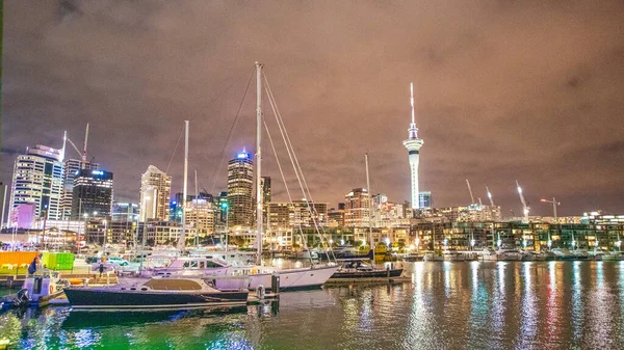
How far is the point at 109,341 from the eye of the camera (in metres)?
23.6

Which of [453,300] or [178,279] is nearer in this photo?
[178,279]

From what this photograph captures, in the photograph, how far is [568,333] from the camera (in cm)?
2588

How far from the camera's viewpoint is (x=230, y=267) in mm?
37969

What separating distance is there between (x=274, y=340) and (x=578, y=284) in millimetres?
49985

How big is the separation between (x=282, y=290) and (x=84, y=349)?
75.7 feet

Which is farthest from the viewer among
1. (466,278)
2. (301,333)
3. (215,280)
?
(466,278)

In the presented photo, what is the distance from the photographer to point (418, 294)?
44250 millimetres

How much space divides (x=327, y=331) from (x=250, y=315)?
7.62 meters

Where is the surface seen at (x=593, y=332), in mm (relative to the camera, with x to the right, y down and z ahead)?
(18086, 10163, 26203)

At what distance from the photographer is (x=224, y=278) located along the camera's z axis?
37.1 metres

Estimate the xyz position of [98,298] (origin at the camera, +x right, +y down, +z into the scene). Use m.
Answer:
(-15.85, 9.18, 30.23)

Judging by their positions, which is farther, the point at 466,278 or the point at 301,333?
the point at 466,278

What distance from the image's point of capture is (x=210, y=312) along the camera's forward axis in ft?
105

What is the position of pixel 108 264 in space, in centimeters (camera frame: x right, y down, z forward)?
(-2971, 1307, 5956)

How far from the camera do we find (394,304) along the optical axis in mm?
37094

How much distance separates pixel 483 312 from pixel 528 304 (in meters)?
6.79

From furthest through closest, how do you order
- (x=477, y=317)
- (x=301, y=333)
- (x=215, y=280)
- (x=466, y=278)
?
(x=466, y=278)
(x=215, y=280)
(x=477, y=317)
(x=301, y=333)

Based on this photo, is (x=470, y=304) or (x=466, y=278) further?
(x=466, y=278)

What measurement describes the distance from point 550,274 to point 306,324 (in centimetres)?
6107

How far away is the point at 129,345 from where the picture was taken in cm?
2275

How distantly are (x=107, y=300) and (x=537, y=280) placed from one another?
57204mm

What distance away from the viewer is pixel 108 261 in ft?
218
